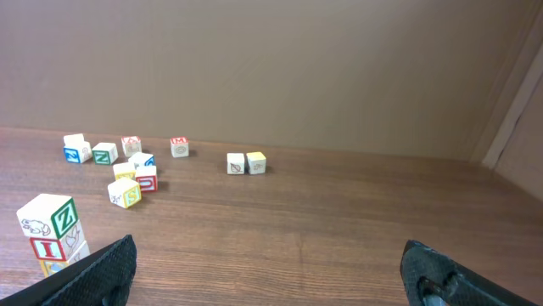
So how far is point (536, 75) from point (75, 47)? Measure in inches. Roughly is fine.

Around 37 in, point to point.

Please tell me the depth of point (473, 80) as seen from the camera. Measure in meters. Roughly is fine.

Close to 0.58 m.

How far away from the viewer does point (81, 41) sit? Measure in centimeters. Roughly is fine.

The camera is 54 cm from point (81, 41).

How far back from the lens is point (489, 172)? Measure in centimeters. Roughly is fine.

The camera is 62 cm from point (489, 172).

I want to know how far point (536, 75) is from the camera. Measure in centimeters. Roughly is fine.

It's roughly 55 cm from the lens.

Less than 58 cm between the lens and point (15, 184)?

Yes

